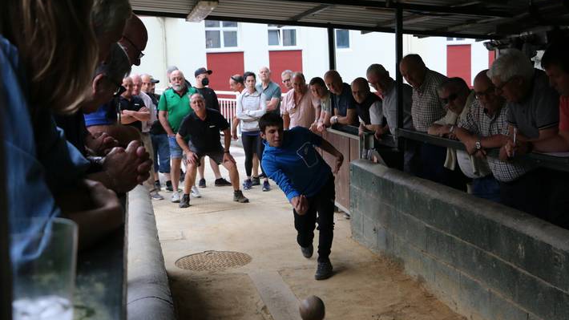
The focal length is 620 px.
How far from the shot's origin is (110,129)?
11.4ft

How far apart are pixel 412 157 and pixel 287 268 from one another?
1.83m

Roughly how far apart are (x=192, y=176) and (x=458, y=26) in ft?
15.7

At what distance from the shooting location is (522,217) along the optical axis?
4450 mm

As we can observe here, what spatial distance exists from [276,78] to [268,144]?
2024 cm

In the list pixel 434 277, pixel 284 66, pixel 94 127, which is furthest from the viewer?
pixel 284 66

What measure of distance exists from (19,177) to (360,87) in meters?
6.91

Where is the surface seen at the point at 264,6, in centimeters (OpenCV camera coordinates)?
(-26, -192, 776)

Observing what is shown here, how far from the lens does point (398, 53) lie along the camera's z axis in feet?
22.5

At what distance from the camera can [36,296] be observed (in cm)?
100

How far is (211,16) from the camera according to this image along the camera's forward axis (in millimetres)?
8295

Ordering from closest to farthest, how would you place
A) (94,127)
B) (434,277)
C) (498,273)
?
(94,127)
(498,273)
(434,277)

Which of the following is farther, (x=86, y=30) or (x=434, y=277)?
(x=434, y=277)

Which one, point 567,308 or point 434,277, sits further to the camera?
point 434,277

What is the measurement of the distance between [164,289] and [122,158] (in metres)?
2.02

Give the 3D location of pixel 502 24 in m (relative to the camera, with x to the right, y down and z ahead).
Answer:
(2.90, -1.81, 8.29)

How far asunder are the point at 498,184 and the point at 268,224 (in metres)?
4.02

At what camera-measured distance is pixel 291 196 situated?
247 inches

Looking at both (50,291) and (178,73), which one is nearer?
(50,291)

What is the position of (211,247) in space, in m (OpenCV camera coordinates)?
(-0.90, 1.07, 7.60)

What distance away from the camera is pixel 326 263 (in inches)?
252

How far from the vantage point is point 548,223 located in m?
4.22

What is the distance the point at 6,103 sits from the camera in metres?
1.14
